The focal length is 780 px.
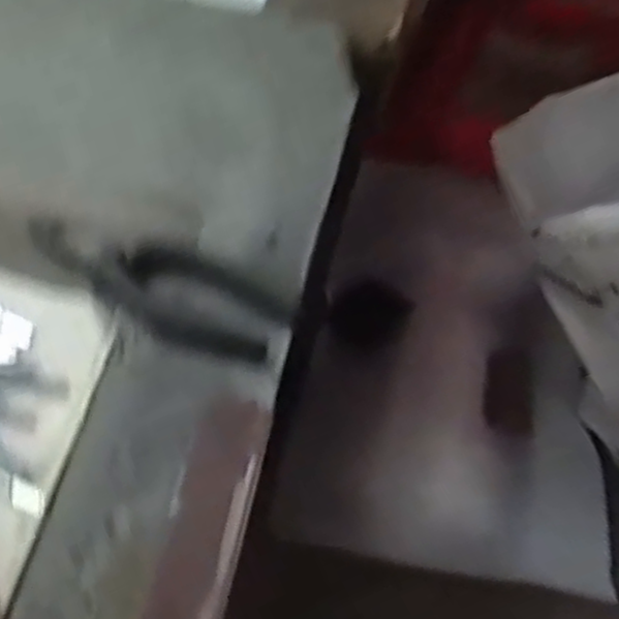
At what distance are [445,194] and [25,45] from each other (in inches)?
24.61

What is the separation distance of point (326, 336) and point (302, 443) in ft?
0.472

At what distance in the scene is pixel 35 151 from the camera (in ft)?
1.556

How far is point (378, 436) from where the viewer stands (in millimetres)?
1042

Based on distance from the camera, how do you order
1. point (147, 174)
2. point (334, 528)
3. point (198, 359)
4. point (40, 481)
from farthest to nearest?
point (334, 528) > point (147, 174) > point (198, 359) > point (40, 481)

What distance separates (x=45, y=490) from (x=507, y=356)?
773 mm

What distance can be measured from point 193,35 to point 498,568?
0.759 metres

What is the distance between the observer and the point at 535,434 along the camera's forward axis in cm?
105.3

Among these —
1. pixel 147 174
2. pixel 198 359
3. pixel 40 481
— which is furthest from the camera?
pixel 147 174

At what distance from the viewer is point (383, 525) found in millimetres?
1028

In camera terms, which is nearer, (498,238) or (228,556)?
(228,556)

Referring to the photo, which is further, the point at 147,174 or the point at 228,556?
the point at 147,174

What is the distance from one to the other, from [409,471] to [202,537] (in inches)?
26.89

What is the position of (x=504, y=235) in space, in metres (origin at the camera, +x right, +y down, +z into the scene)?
(0.240, -0.095, 1.046)

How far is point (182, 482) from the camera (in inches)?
15.57

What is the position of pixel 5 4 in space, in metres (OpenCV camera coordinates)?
(-0.226, -0.228, 0.545)

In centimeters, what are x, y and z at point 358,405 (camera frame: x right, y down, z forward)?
(5.7, 12.5, 104.3)

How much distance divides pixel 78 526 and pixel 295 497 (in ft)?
2.183

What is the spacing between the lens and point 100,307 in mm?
429

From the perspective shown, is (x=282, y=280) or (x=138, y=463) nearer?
(x=138, y=463)

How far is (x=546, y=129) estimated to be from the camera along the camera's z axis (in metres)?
0.775

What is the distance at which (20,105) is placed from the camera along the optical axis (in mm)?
503

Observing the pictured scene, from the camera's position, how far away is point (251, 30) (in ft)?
1.788
